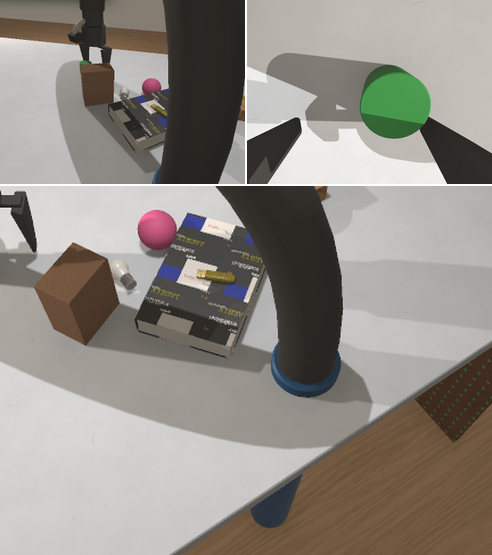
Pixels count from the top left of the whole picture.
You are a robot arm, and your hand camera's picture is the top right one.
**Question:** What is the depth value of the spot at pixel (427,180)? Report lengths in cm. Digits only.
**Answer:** 15.5

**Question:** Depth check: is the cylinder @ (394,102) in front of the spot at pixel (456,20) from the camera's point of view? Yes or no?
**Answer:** yes

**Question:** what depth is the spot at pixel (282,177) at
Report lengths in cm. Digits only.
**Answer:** 15.8

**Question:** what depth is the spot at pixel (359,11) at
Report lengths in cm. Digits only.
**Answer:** 11.3

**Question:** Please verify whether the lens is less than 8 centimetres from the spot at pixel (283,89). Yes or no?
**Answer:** no

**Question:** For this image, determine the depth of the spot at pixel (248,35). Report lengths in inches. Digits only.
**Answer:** 4.7

